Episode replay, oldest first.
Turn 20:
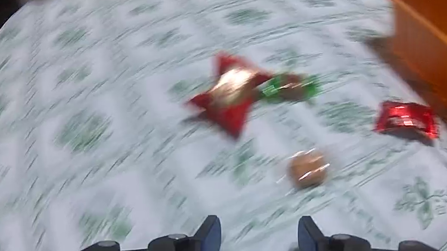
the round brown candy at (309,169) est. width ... 0.029 meters
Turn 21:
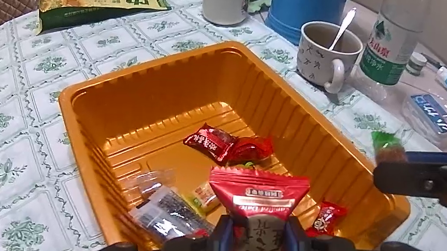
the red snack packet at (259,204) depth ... 0.142 meters
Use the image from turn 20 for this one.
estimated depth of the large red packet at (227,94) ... 0.225 meters
